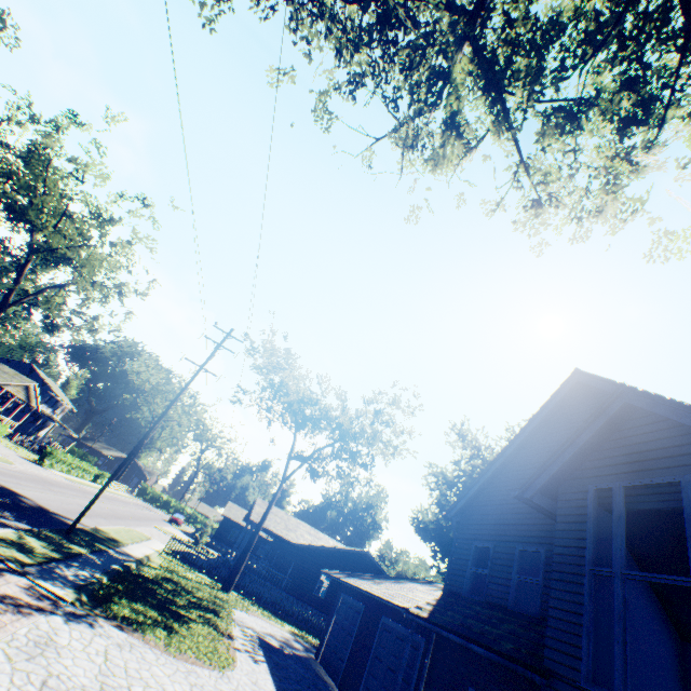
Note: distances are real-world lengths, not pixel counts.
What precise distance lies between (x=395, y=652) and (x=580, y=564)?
9013mm

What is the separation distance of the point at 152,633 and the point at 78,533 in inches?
359

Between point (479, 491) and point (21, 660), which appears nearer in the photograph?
point (21, 660)

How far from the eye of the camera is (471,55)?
876cm

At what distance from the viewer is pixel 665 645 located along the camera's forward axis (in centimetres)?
1312

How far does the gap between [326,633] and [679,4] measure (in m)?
24.1

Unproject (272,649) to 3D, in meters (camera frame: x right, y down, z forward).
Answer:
(-3.11, 12.96, 14.73)

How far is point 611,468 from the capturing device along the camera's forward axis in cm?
734

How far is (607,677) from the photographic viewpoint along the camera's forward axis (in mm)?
6531

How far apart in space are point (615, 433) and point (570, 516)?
2100mm

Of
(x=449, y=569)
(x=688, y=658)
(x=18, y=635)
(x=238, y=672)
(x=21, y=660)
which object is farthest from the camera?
(x=688, y=658)

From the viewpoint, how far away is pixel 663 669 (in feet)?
41.6

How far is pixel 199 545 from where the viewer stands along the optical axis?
3903 cm

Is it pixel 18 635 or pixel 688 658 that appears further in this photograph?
pixel 688 658

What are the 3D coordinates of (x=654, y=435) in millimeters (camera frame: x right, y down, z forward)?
(6166, 1797, 6887)

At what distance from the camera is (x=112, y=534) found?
1961cm

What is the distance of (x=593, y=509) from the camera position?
23.8 ft

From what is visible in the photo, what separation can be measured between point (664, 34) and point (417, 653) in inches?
679

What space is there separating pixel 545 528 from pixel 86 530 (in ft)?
66.6

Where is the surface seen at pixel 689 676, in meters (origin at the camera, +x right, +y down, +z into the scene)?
(12.64, 12.16, 12.70)

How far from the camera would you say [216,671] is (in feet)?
31.2

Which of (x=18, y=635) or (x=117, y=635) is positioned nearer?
(x=18, y=635)

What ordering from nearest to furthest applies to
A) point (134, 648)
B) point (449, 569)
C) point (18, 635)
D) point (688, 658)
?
point (18, 635) < point (134, 648) < point (449, 569) < point (688, 658)
